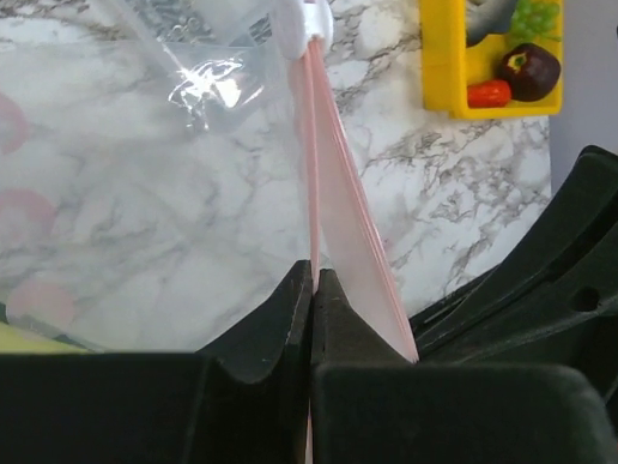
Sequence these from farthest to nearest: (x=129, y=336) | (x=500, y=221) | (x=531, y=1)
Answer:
(x=500, y=221) → (x=531, y=1) → (x=129, y=336)

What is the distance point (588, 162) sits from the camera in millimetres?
161

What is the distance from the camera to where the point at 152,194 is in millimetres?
359

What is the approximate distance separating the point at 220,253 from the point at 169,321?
6.8cm

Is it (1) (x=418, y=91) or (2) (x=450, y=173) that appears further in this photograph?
(2) (x=450, y=173)

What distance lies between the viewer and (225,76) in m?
0.379

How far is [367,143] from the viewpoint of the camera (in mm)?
493

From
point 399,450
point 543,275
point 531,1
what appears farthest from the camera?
point 531,1

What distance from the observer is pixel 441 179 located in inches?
22.77

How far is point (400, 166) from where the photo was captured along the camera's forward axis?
0.529 m

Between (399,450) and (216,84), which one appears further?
(216,84)

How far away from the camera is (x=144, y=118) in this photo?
1.144 feet

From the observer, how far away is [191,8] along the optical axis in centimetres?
35.4

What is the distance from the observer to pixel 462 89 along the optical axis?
0.485m

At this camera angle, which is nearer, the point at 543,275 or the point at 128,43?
the point at 543,275

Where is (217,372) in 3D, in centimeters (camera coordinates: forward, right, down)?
(4.1, -0.8, 1.2)

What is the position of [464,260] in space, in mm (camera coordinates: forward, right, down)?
(630, 212, 39)

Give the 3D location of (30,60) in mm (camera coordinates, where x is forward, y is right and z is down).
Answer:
(301, -176, -109)

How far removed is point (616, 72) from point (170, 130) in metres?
0.675

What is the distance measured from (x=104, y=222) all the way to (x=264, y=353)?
295 millimetres

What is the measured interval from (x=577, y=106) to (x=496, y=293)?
718mm

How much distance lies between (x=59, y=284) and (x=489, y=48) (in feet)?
1.859

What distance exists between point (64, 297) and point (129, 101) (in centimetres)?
14.5
